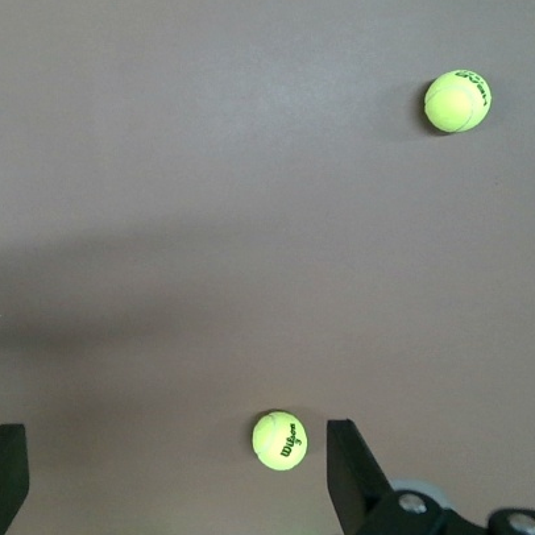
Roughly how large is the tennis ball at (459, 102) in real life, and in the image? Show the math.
Actual size ~ 6.5 cm
Edge pixels: (436, 79), (478, 121)
Size in the image = sqrt((478 - 436)**2 + (121 - 79)**2) = 59 px
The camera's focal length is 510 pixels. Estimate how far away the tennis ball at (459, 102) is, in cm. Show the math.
Distance = focal length * actual size / size in the image = 510 * 6.5 / 59 = 56.2 cm
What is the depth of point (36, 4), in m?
0.585
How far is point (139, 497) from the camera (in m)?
0.703
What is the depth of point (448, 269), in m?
0.637
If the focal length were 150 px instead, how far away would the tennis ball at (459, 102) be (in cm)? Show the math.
Distance = focal length * actual size / size in the image = 150 * 6.5 / 59 = 16.5 cm
